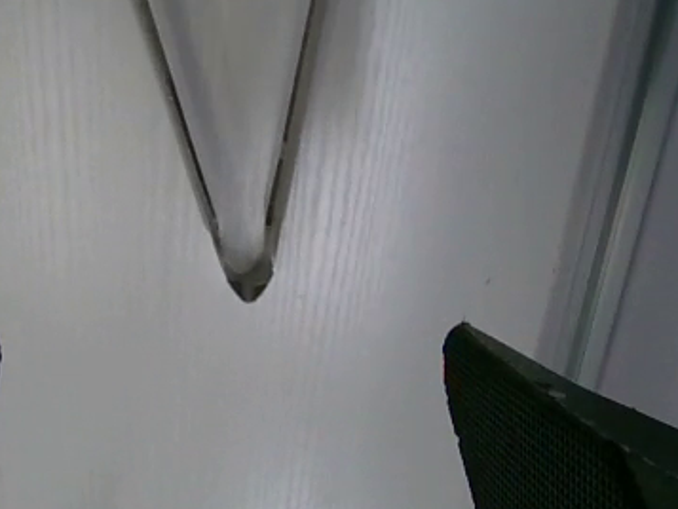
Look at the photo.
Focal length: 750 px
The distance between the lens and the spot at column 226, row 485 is 33.8 cm.
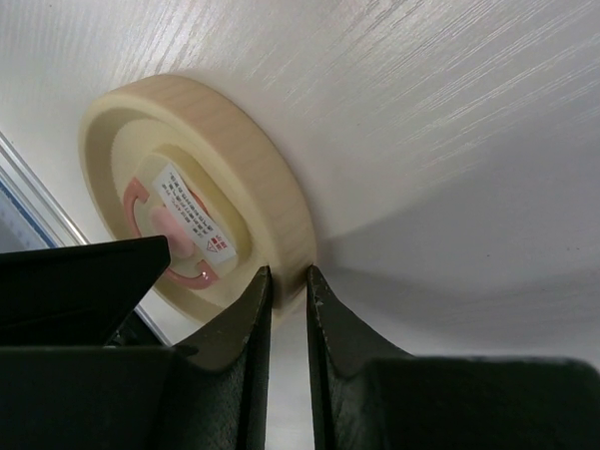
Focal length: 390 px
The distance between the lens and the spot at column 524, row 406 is 3.1 cm.
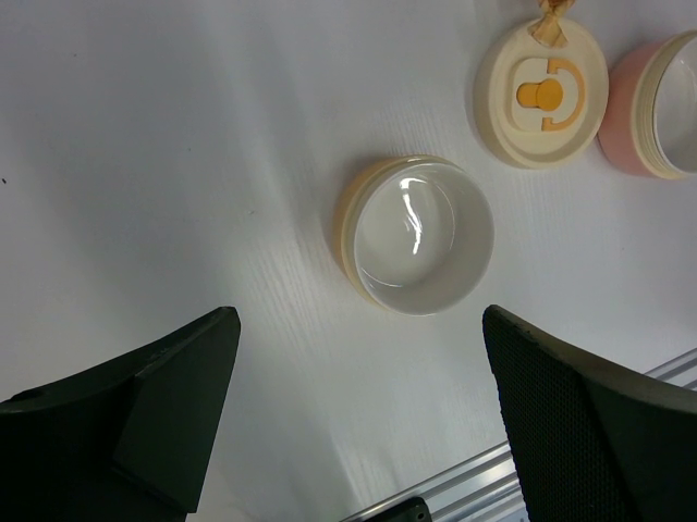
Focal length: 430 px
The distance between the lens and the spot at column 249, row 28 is 28.0 cm.
